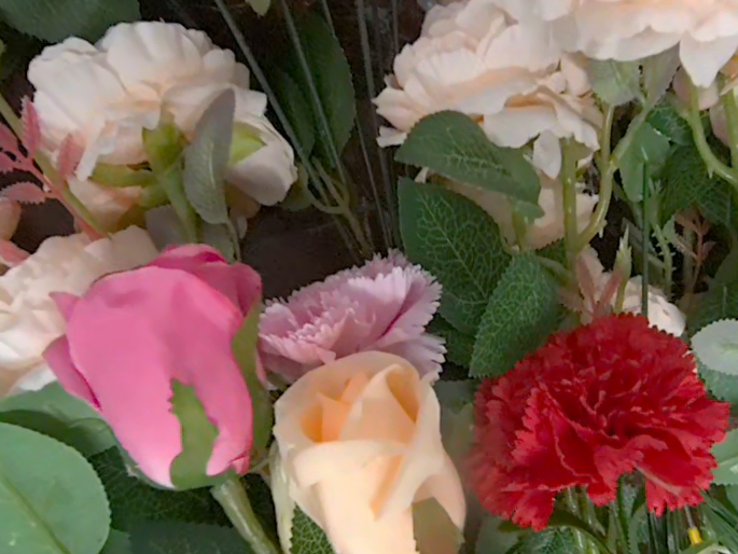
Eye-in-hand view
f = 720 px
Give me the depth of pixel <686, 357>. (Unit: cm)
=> 20.1
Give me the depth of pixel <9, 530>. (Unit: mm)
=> 207
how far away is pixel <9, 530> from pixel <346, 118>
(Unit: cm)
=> 15.1
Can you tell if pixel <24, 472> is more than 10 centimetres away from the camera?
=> yes
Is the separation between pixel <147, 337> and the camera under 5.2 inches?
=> no
